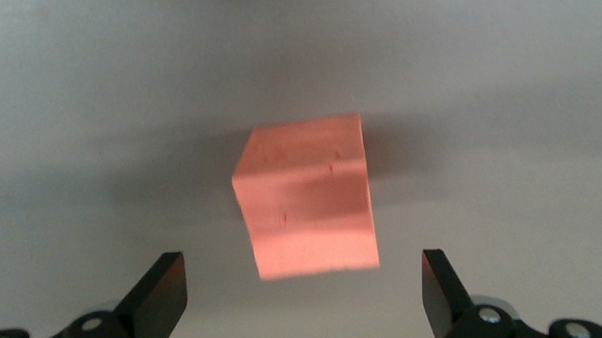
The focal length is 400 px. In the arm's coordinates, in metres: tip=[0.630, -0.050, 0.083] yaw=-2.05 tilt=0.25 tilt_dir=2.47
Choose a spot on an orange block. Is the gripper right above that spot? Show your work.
Orange block: pixel (309, 198)
Spot straight below the gripper: (311, 212)
Offset right in the picture ≈ 0.000 m
Offset up in the picture ≈ 0.008 m
Picture right, in the arm's axes = (cos(yaw), sin(yaw)) = (cos(-2.05), sin(-2.05)) = (-0.461, -0.887)
Picture up, in the arm's axes = (-sin(yaw), cos(yaw)) = (0.887, -0.461)
Move = offset right × picture right + offset up × picture up = 0.000 × (-0.461, -0.887) + 0.008 × (0.887, -0.461) = (0.007, -0.004) m
New position = tip + move = (0.630, -0.050) + (0.007, -0.004) = (0.637, -0.054) m
Distance to move = √(0.007² + (-0.004)²) = 0.008 m
Lined up (within 0.02 m)? 0.008 < 0.02, so yes
